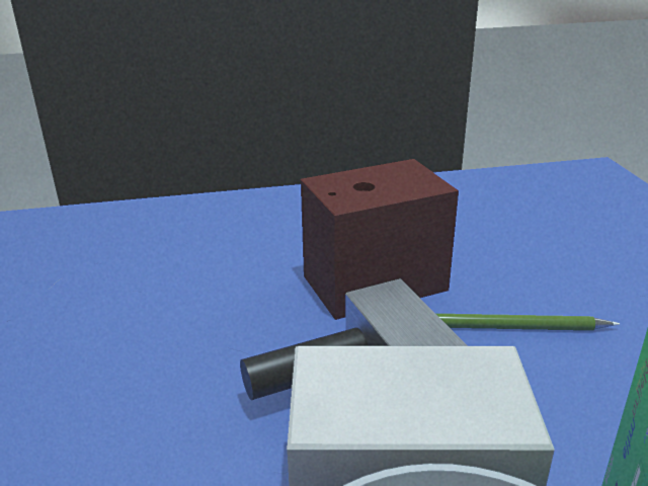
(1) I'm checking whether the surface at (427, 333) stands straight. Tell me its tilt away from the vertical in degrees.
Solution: 90
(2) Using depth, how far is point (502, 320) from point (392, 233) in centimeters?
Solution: 8
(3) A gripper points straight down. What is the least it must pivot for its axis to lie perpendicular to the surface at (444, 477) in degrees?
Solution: 88
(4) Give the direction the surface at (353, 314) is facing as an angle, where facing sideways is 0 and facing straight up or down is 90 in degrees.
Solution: 0
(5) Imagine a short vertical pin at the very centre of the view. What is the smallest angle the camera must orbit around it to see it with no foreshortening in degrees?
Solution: 30
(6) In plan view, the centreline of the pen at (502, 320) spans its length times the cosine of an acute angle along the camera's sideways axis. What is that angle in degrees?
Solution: 3
